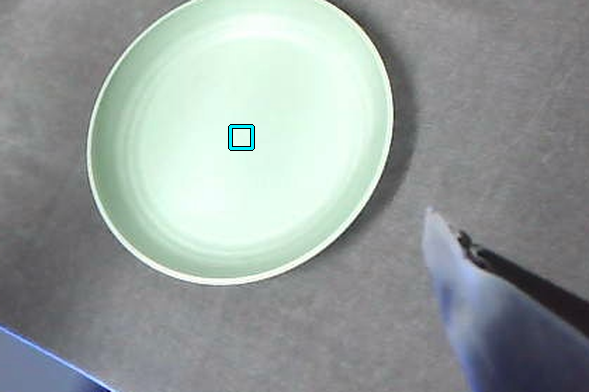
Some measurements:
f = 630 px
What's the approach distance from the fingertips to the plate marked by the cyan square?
~26.0cm
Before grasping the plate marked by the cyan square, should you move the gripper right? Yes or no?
yes
